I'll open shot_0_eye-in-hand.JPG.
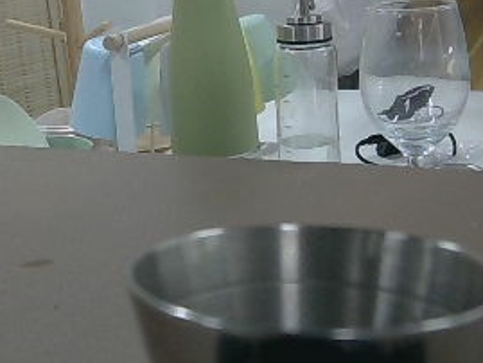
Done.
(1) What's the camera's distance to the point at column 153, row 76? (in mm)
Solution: 788
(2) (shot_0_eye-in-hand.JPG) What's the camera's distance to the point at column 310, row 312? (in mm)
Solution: 208
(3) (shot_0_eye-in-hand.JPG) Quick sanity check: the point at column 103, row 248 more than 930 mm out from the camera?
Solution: no
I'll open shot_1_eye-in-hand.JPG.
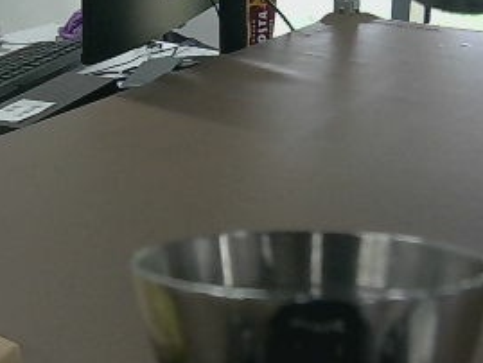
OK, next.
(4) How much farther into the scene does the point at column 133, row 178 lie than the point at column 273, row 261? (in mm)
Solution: 511
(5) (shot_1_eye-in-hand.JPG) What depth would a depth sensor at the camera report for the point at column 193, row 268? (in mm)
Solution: 191
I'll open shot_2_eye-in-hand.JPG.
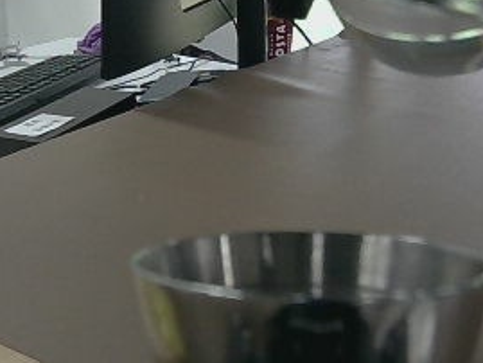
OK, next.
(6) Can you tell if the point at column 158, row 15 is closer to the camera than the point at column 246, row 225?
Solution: no
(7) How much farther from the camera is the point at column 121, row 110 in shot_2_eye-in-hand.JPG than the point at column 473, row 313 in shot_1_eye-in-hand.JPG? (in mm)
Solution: 992
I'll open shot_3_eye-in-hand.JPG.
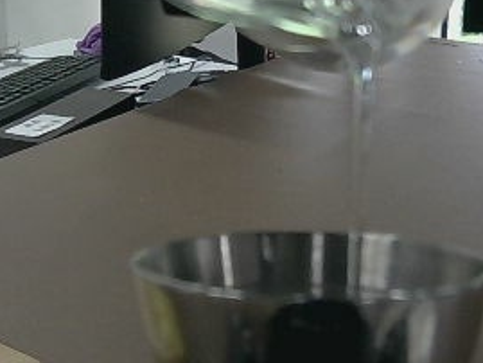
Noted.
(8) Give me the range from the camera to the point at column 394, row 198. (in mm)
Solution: 720
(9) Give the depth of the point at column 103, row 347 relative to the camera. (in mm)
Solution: 506
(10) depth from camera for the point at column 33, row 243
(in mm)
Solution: 634
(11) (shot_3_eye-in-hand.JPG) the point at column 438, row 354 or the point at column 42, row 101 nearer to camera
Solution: point at column 438, row 354
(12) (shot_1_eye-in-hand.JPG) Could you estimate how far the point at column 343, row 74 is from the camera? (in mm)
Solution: 1041
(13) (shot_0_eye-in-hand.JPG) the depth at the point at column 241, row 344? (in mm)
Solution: 136
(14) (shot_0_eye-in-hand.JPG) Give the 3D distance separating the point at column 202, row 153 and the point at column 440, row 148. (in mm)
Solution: 335
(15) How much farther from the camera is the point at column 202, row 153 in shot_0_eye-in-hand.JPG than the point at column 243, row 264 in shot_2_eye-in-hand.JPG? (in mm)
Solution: 475
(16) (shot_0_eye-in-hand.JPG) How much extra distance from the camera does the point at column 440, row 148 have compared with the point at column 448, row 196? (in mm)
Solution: 408
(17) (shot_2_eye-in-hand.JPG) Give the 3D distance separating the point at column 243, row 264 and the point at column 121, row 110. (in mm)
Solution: 971
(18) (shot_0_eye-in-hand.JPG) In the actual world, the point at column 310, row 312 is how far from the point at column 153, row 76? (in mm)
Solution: 603
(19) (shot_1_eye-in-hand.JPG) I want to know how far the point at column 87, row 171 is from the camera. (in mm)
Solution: 734
